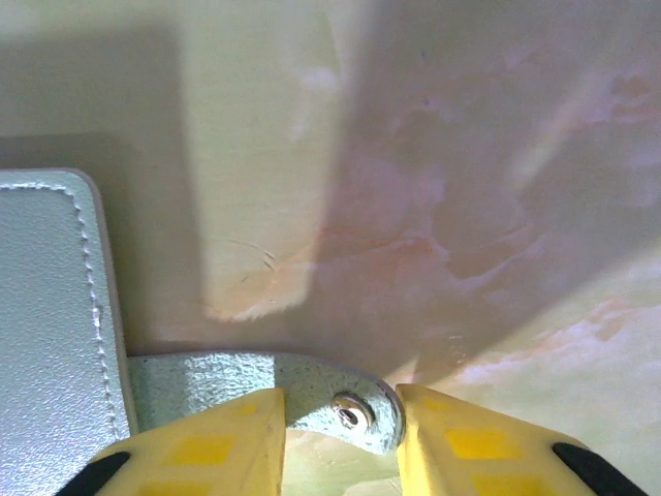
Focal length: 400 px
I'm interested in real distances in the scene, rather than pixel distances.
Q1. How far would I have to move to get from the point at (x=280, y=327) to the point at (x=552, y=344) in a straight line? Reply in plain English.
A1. 6.5 cm or so.

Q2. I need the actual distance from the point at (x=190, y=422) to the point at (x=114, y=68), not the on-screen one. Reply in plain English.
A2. I get 6.8 cm.

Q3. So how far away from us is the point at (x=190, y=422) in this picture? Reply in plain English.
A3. About 7.4 cm.

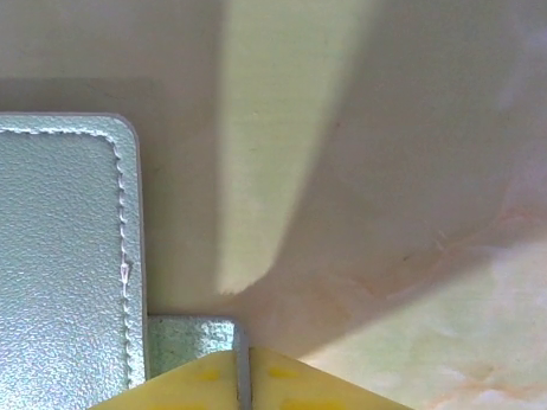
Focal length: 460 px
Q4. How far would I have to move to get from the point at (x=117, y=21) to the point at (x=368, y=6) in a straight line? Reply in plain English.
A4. 4.4 cm or so.

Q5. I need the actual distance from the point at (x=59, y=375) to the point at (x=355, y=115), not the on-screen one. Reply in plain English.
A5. I get 7.6 cm.

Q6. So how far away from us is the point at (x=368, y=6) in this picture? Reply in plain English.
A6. About 7.9 cm.

